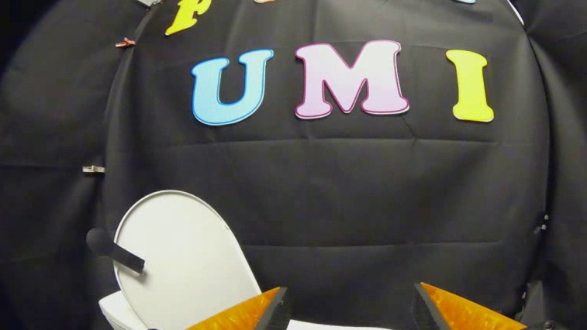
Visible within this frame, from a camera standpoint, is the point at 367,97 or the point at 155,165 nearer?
the point at 367,97

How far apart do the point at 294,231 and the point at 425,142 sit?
52.8 centimetres

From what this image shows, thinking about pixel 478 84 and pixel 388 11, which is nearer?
pixel 478 84

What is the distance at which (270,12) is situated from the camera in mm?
874

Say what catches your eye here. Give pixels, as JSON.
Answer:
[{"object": "raised lid", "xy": [181, 262]}, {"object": "dark strip", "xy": [119, 252]}]

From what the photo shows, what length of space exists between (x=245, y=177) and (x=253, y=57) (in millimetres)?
500

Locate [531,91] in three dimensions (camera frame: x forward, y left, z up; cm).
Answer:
(60.3, -85.8, 36.2)

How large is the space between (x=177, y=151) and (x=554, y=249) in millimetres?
1477

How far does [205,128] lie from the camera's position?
881mm

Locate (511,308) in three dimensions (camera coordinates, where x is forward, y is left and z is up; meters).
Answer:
(0.576, -0.852, -0.673)

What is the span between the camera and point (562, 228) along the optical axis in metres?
0.476

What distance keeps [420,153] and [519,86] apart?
1.779 ft

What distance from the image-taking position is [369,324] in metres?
0.712

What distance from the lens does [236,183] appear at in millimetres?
842

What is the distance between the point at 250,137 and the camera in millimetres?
843

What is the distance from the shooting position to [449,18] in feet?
2.304

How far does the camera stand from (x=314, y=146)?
2.603ft

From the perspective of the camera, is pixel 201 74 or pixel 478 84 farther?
pixel 201 74
